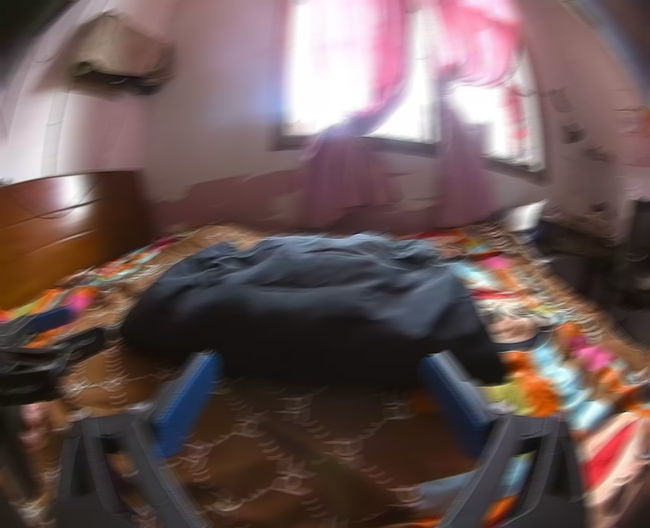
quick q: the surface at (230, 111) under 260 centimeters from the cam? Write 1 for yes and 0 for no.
1
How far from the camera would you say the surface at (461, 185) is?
Measured from the camera, the surface at (461, 185) is 107.2 centimeters away.
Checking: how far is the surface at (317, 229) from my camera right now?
The surface at (317, 229) lies at roughly 116.6 centimeters from the camera.
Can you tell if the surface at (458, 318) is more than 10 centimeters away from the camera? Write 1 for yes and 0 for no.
1
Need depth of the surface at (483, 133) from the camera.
The range from the camera to the surface at (483, 133) is 102.0 centimeters.
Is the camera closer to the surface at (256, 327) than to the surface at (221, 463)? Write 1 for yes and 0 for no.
0
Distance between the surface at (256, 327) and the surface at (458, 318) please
Straight-line distance, the surface at (256, 327) to the surface at (458, 318): 21.3 centimeters.
